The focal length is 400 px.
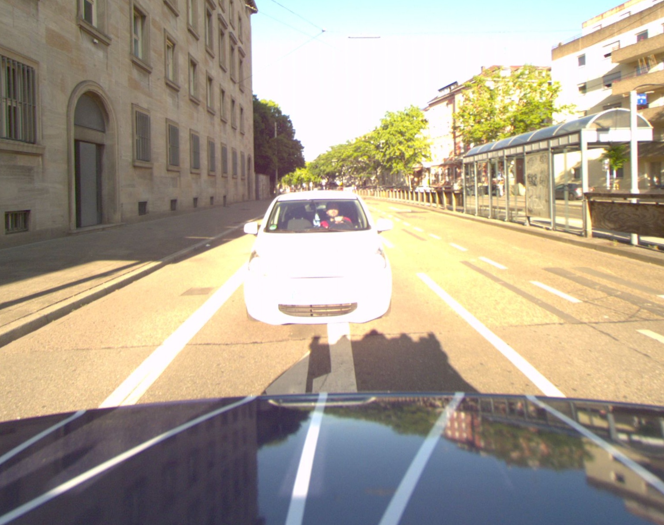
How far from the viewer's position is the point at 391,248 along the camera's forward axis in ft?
34.6

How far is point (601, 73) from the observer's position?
35480 mm

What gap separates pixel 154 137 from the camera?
1669 centimetres

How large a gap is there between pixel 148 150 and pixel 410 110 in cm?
5640

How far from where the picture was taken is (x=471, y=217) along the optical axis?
17.1 meters

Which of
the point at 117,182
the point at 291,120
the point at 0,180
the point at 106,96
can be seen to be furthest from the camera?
the point at 291,120

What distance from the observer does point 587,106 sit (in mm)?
37539

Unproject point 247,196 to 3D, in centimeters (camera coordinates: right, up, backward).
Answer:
(-794, 616, -3692)

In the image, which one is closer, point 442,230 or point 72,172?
point 72,172

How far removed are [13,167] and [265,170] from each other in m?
45.0

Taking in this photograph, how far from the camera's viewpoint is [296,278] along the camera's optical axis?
419 cm

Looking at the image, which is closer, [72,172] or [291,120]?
[72,172]

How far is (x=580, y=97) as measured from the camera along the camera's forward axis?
38.1 meters

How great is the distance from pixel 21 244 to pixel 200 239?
4546mm

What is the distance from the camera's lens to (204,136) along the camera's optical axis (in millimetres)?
23681

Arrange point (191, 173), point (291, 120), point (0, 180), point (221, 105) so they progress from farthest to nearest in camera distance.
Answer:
point (291, 120) > point (221, 105) > point (191, 173) > point (0, 180)

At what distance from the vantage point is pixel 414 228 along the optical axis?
14.9 meters

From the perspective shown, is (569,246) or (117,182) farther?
(117,182)

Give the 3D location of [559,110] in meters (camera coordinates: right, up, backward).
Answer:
(22.51, 15.09, -38.37)

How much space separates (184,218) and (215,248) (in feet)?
28.9

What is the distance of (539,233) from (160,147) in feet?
50.4

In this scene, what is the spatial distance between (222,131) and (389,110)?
42566 mm

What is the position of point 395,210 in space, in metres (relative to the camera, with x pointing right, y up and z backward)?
(3.67, 3.07, -23.50)
